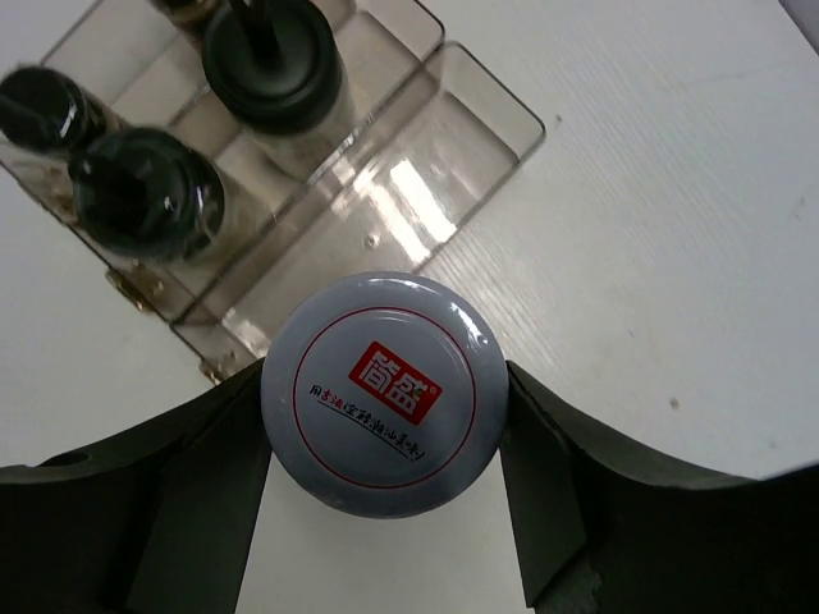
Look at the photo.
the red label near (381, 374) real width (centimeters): 1
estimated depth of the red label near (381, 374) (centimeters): 12
